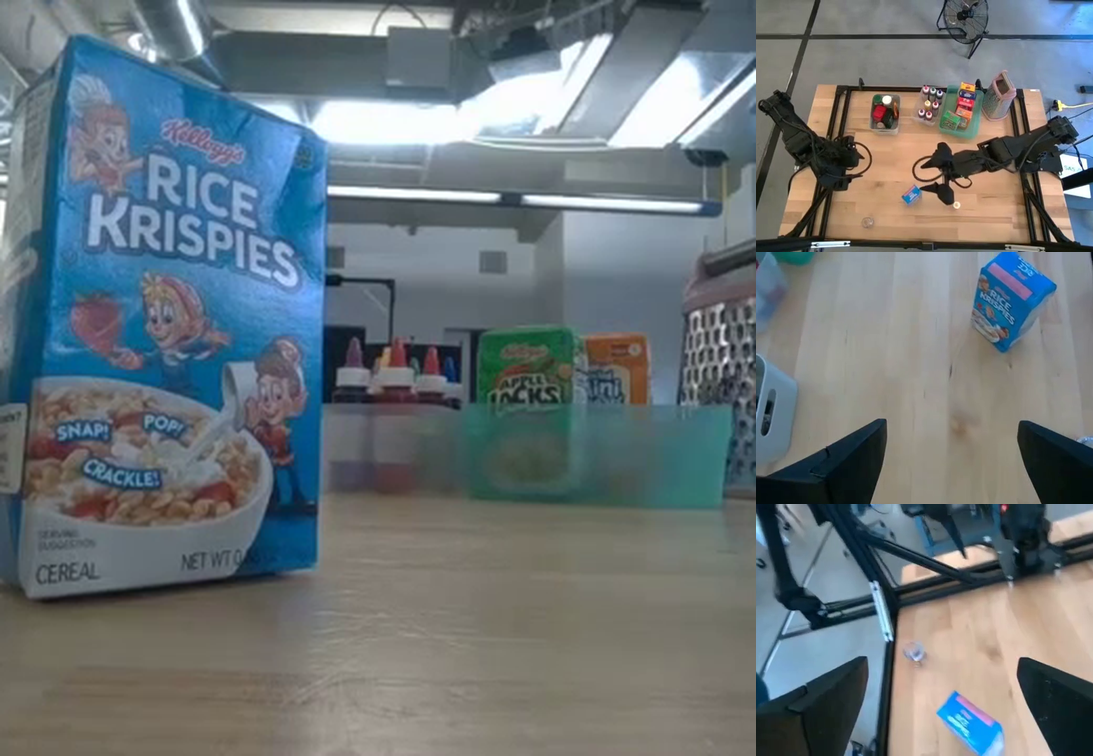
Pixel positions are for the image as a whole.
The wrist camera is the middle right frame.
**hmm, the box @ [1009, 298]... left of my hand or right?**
Right.

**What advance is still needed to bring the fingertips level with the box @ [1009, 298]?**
Approx. 7.2 inches.

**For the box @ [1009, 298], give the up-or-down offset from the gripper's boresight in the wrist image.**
Up 2.3 inches.

